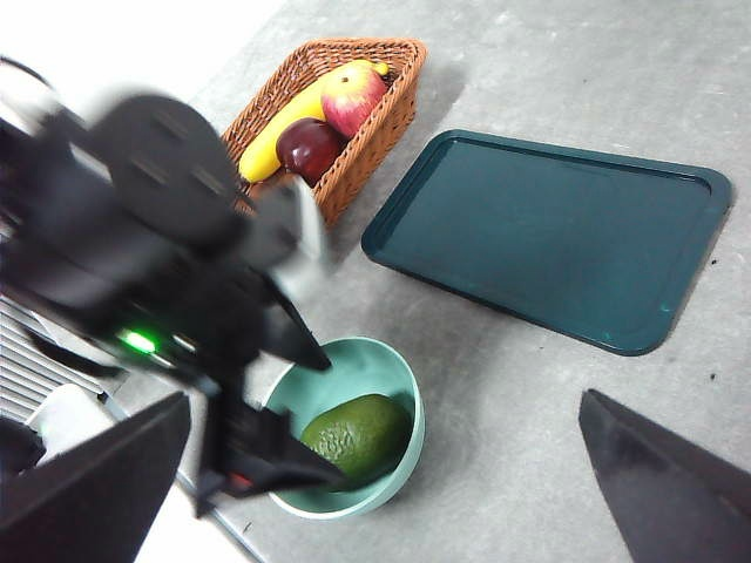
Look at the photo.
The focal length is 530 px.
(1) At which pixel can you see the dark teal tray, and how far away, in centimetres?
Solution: <552, 235>, 42.0 centimetres
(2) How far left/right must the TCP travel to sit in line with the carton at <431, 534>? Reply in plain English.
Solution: This image doesn't seem to have a carton in it.
